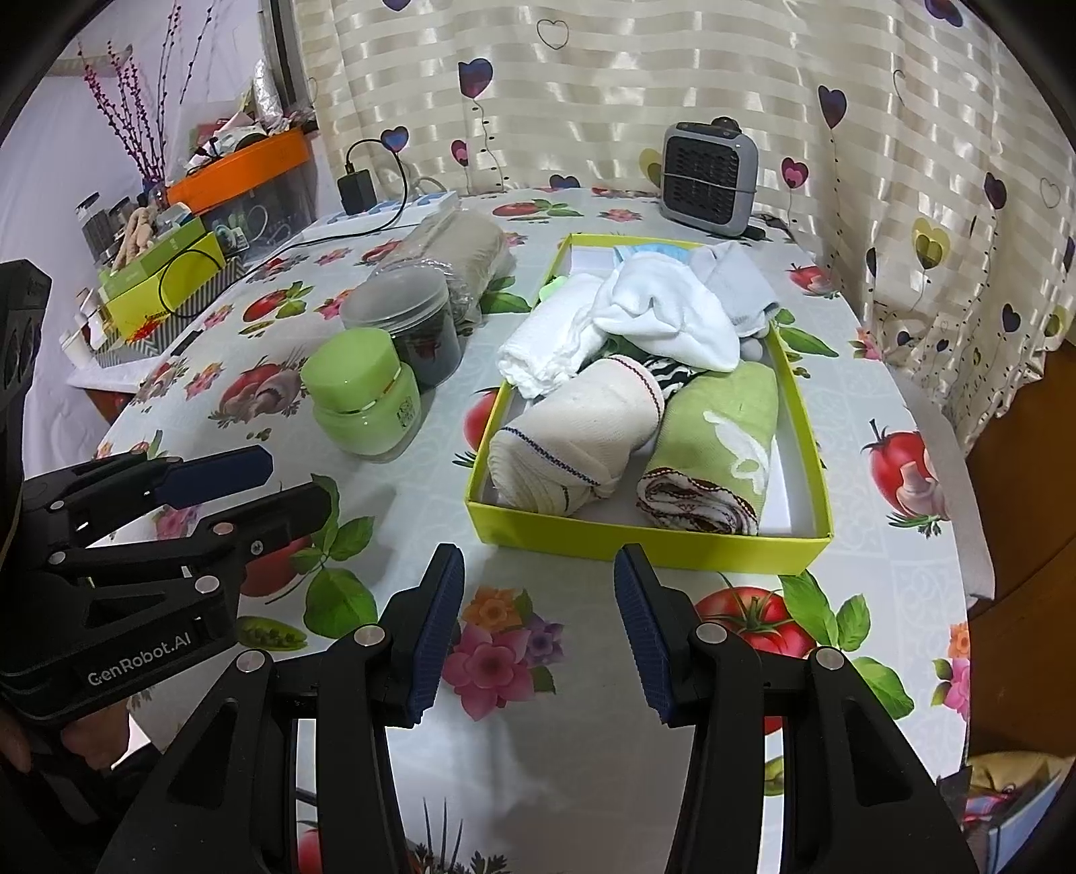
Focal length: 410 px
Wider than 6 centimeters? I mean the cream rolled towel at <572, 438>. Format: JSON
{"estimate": false}
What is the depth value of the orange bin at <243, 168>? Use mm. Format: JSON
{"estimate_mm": 415}
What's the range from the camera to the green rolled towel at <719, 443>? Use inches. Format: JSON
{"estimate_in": 6.3}
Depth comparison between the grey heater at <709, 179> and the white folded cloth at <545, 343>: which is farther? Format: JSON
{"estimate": "grey heater"}
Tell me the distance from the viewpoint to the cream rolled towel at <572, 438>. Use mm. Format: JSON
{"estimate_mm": 158}
